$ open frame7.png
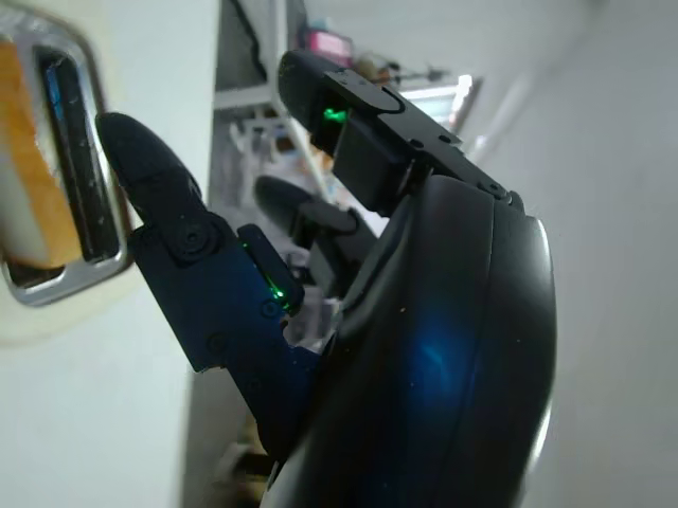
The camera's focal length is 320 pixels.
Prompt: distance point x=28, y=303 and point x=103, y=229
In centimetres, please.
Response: 7.7 centimeters

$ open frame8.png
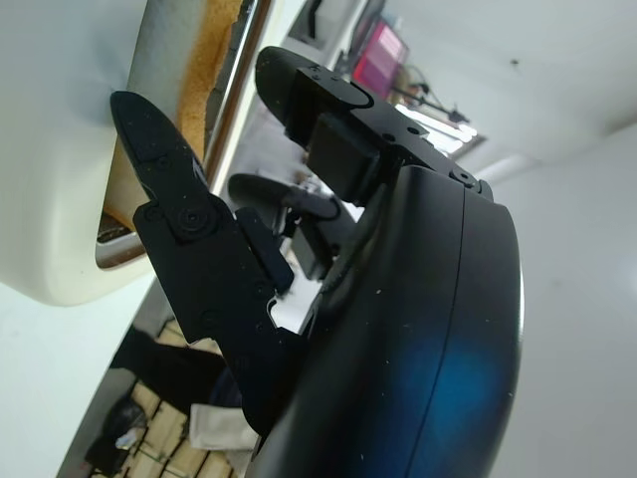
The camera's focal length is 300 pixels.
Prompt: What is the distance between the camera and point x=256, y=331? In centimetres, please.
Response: 7.0 centimeters

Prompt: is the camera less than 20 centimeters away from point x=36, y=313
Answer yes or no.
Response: No

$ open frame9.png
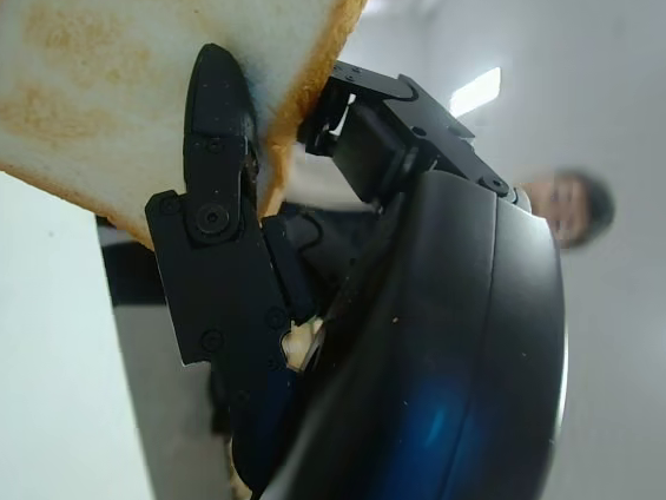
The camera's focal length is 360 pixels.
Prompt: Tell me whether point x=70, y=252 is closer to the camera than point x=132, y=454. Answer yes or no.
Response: Yes

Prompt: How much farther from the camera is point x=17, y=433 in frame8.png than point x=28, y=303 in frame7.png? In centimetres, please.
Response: 23.3 centimeters

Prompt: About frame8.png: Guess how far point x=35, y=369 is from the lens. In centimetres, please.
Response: 36.9 centimeters

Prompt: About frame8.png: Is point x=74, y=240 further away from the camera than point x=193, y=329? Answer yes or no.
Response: Yes

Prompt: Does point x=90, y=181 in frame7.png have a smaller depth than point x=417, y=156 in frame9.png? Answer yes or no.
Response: No

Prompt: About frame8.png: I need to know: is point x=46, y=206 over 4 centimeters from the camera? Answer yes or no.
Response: Yes

